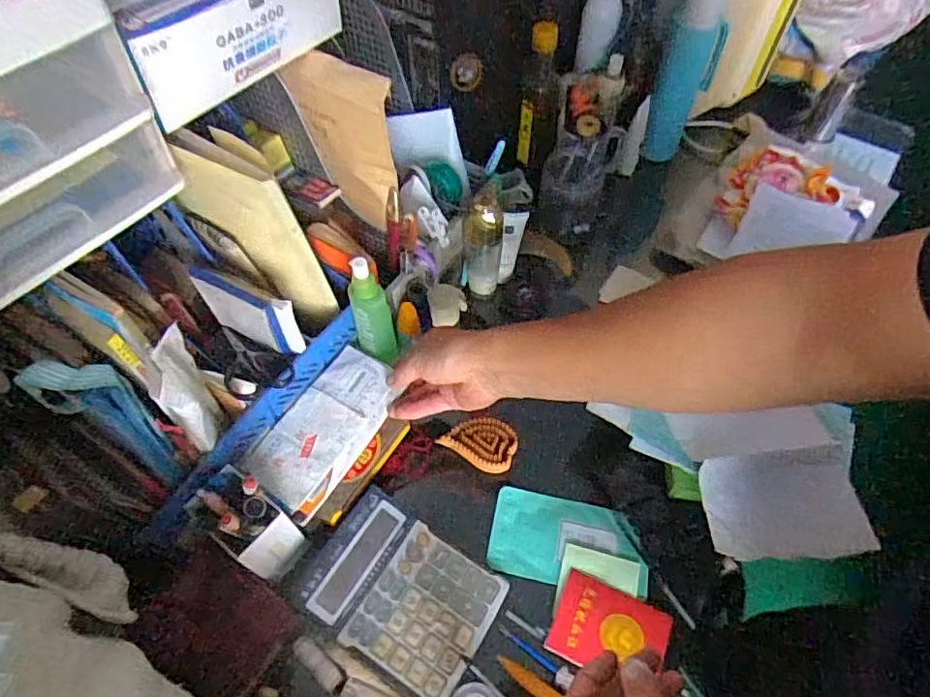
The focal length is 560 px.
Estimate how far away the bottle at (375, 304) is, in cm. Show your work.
Endpoints: (362, 256), (387, 364)
Actual size ≈ 11.5 cm
Size in the image = √((387 - 362)² + (364 - 256)²) = 111 px
Distance from the camera = focal length × actual size / size in the image = 560 × 11.5 / 111 = 58.0 cm
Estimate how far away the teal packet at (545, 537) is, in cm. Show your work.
Endpoints: (490, 529), (645, 563)
Actual size ≈ 16.8 cm
Size in the image = √((645 - 490)² + (563 - 529)²) = 159 px
Distance from the camera = focal length × actual size / size in the image = 560 × 16.8 / 159 = 59.2 cm
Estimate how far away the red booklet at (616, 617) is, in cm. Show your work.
Endpoints: (556, 607), (663, 658)
Actual size ≈ 11.4 cm
Size in the image = √((663 - 556)² + (658 - 607)²) = 119 px
Distance from the camera = focal length × actual size / size in the image = 560 × 11.4 / 119 = 53.6 cm
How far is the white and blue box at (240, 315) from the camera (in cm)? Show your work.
Endpoints: (195, 287), (303, 335)
Actual size ≈ 11.7 cm
Size in the image = √((303 - 195)² + (335 - 287)²) = 118 px
Distance from the camera = focal length × actual size / size in the image = 560 × 11.7 / 118 = 55.5 cm
